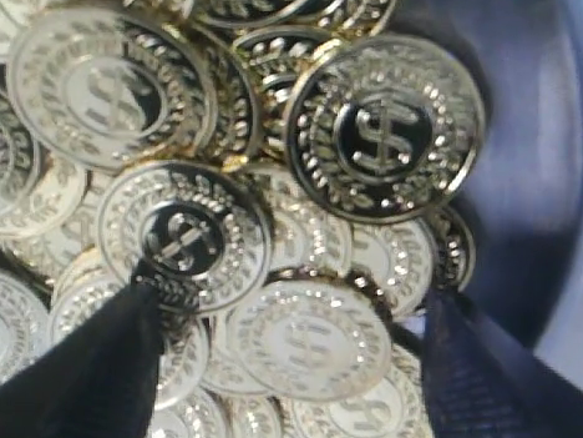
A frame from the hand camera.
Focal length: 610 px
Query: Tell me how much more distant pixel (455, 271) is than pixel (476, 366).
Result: About 3 cm.
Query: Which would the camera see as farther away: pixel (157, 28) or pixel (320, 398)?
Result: Pixel (320, 398).
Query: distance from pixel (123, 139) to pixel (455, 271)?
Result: About 7 cm.
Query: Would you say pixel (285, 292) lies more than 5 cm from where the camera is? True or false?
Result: True.
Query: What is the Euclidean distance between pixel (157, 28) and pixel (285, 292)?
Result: About 6 cm.
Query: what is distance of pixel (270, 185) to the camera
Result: About 11 cm.
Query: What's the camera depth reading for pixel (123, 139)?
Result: About 11 cm.
